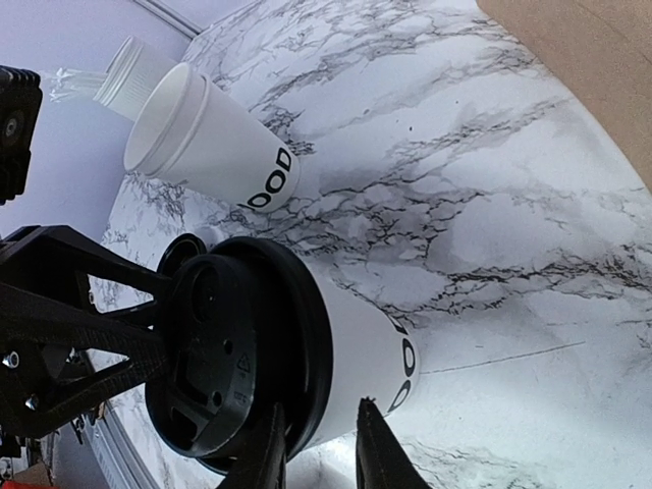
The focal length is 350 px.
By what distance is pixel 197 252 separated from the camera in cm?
33.3

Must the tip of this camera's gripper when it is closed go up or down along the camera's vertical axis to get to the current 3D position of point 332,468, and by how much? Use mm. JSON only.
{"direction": "down", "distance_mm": 92}

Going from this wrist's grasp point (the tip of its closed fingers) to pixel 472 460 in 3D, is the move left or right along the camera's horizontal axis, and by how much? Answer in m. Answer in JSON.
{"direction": "right", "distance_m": 0.078}

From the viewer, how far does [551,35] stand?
14.6cm

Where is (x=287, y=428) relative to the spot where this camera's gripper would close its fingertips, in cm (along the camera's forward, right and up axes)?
(0.0, -1.0, -0.3)

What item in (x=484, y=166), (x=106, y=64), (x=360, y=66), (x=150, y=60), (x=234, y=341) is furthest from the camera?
(x=106, y=64)

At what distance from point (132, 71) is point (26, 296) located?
38.2cm

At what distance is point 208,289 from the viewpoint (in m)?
0.114

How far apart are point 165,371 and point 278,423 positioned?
58mm

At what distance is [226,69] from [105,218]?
0.437 metres

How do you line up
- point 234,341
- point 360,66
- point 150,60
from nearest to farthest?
point 234,341 → point 360,66 → point 150,60

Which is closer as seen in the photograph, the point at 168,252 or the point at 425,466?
the point at 425,466

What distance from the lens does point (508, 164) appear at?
18.3 cm

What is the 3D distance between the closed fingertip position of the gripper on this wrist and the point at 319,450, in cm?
13.7

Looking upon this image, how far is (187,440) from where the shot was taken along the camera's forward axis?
0.105 m

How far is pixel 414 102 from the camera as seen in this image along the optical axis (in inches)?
9.48

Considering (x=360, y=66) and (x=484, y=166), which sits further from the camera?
(x=360, y=66)

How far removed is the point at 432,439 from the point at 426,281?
0.296 feet

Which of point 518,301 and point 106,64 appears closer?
point 518,301

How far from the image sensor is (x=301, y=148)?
305mm

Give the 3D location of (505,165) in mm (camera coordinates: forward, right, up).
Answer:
(184, 111, 45)

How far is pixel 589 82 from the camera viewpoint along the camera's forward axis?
136mm

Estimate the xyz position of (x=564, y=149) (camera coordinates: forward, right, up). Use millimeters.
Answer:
(162, 141, 53)

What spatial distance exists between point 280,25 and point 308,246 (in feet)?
1.129

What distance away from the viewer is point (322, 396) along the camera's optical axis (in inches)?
3.72

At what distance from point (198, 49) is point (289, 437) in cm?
74.7

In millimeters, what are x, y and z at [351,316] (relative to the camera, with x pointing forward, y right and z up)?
(123, 12, -26)
